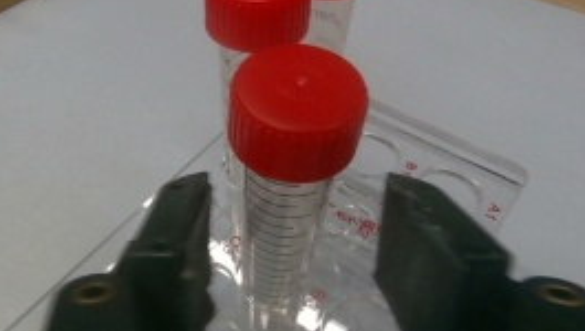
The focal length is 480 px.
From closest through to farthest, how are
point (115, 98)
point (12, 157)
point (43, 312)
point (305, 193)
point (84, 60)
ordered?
point (305, 193), point (43, 312), point (12, 157), point (115, 98), point (84, 60)

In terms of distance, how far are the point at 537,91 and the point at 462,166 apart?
0.248ft

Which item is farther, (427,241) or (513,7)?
(513,7)

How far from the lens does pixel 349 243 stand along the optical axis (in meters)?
0.200

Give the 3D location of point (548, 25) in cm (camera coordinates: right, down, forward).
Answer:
(15.7, -8.6, 31.4)

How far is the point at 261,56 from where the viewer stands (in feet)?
0.248

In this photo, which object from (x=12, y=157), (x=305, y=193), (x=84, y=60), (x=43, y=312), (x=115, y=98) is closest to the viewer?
(x=305, y=193)

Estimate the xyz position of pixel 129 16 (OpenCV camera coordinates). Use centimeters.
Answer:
(-10.5, -9.6, 30.4)

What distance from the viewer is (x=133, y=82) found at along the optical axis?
0.263m

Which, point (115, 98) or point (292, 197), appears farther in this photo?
point (115, 98)

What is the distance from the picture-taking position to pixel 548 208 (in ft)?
0.724

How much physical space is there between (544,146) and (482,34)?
0.303 ft

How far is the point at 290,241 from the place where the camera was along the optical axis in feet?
0.242

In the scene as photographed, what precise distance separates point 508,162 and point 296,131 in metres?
0.199

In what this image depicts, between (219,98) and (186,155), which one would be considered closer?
(186,155)

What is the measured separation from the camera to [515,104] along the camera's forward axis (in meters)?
0.264

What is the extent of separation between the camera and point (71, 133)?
23.5 centimetres

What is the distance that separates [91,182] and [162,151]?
0.036 meters

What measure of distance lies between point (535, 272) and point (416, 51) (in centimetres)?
14.5

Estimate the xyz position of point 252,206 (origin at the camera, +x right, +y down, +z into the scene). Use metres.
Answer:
(-0.006, 0.006, 0.069)

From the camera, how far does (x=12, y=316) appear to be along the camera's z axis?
0.172m

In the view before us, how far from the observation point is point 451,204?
0.089m

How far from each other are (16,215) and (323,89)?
18.8 centimetres
